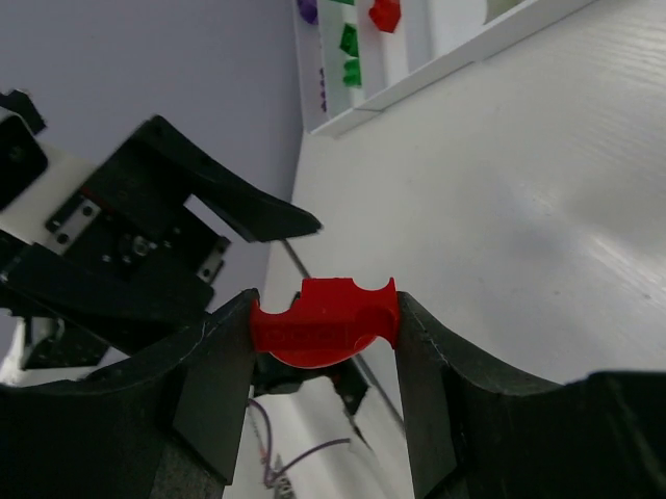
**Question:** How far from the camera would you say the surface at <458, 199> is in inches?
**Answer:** 15.9

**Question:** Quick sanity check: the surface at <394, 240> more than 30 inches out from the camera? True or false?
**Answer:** false

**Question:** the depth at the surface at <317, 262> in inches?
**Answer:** 27.5

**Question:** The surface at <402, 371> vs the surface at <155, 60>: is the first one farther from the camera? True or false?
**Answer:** false

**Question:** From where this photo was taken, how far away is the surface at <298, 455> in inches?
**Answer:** 35.0

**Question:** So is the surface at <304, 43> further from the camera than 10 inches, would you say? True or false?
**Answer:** true

